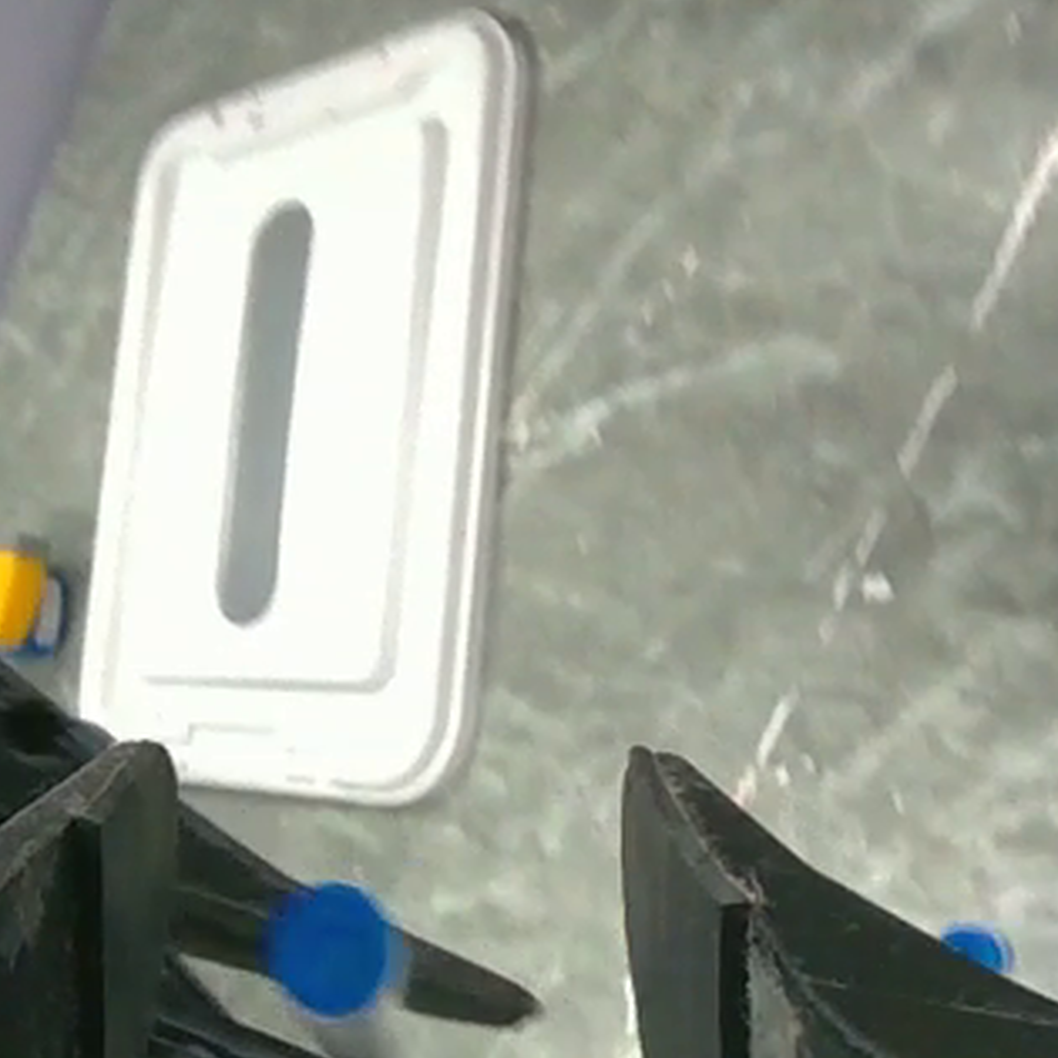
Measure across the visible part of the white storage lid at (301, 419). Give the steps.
Real size ≈ 29.3 cm
Opposite edges: (265, 790), (336, 61)
Apparent size = sqrt((336 - 265)^2 + (790 - 61)^2) = 732 px
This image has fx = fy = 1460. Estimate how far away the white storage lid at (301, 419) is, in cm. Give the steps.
Distance = focal length * real size / apparent size = 1460 * 29.3 / 732 = 58.4 cm
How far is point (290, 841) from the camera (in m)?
0.554
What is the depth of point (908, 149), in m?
0.427
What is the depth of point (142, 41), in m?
0.707
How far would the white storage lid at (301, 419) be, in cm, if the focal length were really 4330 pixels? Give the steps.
Distance = focal length * real size / apparent size = 4330 * 29.3 / 732 = 173.3 cm
